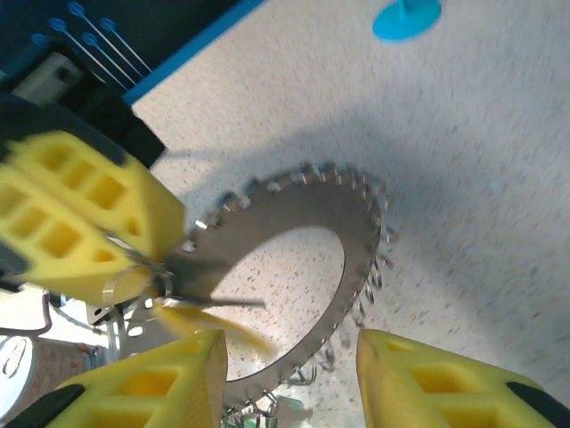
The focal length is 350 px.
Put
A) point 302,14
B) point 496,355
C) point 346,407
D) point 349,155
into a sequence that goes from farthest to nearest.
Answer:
1. point 302,14
2. point 349,155
3. point 346,407
4. point 496,355

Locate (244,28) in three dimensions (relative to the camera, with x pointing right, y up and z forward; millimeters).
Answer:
(-64, 290, 531)

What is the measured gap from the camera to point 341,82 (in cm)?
39.1

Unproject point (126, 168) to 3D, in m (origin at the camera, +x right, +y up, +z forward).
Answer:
(-0.052, 0.016, 0.114)

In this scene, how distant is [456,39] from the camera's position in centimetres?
35.0

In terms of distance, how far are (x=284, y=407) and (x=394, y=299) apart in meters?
0.12

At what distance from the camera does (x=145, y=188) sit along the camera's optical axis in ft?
0.37

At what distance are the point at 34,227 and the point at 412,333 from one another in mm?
233

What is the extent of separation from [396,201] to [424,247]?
47 mm

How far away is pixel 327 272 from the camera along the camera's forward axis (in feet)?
0.97

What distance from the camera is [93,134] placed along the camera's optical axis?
0.12 metres

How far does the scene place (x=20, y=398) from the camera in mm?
290

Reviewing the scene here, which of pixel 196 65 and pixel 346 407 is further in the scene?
pixel 196 65

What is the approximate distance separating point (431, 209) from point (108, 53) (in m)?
0.56

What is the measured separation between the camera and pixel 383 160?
32.2cm

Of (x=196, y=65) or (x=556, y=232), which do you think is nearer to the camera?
(x=556, y=232)

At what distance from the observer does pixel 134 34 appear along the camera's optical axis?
564 millimetres
